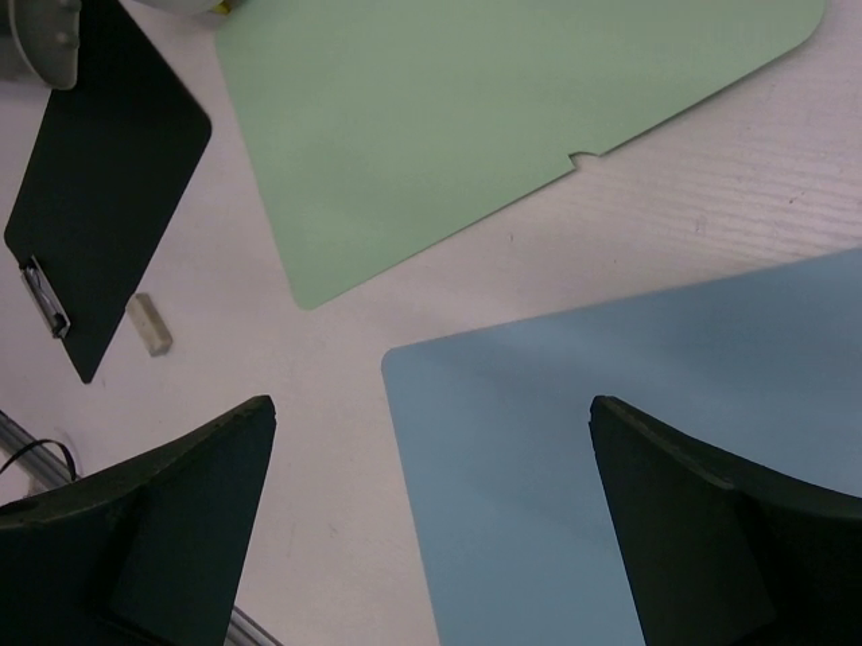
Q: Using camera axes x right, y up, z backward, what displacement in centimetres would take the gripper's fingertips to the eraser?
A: (-23.6, 2.5, -28.5)
